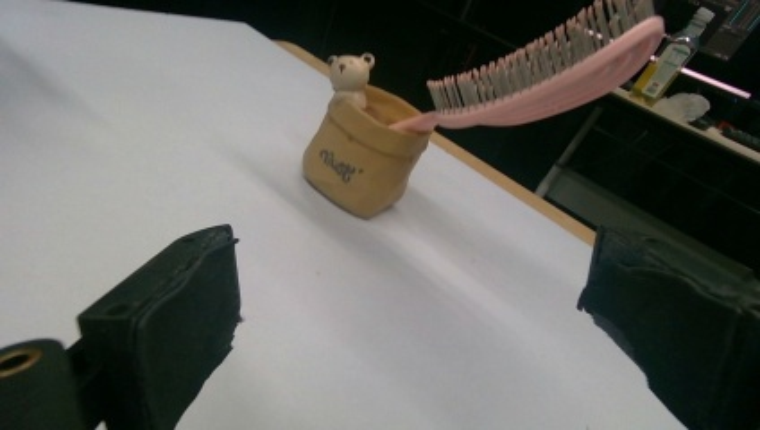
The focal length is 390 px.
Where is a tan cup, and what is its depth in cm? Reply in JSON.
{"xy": [359, 156], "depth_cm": 27.3}
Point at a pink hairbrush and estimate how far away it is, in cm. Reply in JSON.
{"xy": [579, 61], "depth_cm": 18.0}
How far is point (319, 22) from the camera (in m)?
1.39
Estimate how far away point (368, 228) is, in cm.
29.4
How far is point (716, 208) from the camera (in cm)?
138.4
